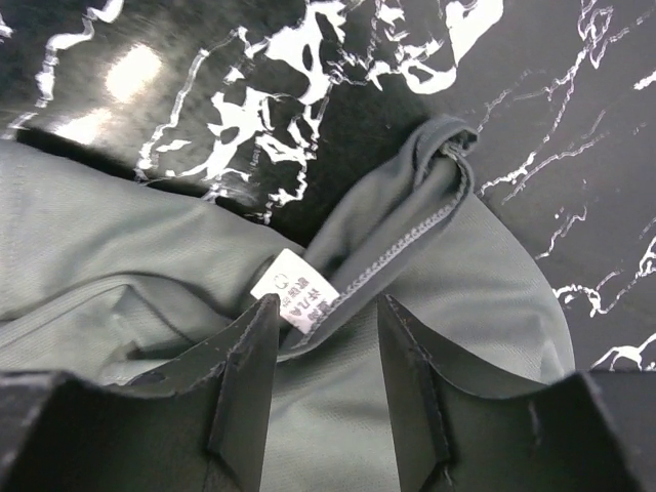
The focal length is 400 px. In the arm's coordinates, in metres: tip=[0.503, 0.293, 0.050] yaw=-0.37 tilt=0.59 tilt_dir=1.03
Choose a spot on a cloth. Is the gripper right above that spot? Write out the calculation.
Cloth: pixel (121, 272)
Going straight down, the gripper lands at: (325, 295)
Error right in the image ≈ -0.079 m
Error up in the image ≈ 0.008 m
Image right, in the arm's axes = (cos(yaw), sin(yaw)) = (cos(-0.37), sin(-0.37)) = (0.932, -0.362)
Image up, in the arm's axes = (-sin(yaw), cos(yaw)) = (0.362, 0.932)
Move = error right × image right + error up × image up = -0.079 × (0.932, -0.362) + 0.008 × (0.362, 0.932) = (-0.071, 0.036) m
Target = tip + move = (0.503, 0.293) + (-0.071, 0.036) = (0.432, 0.329) m
Distance to move = √((-0.071)² + 0.036²) = 0.080 m
Lined up (within 0.02 m)? 0.080 ≥ 0.02, so no
